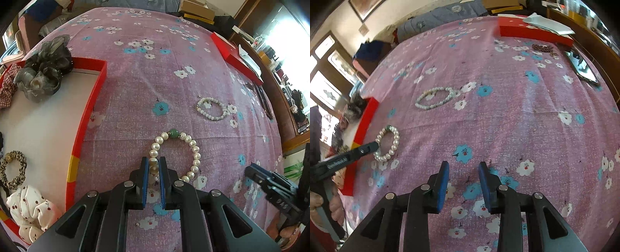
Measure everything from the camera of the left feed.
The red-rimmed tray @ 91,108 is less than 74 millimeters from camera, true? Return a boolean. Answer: False
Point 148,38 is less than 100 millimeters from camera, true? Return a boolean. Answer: False
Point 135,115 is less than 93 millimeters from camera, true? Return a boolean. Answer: False
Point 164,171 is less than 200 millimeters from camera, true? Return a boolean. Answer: True
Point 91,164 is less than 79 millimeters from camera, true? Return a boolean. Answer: False
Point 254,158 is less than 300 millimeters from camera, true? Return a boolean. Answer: True
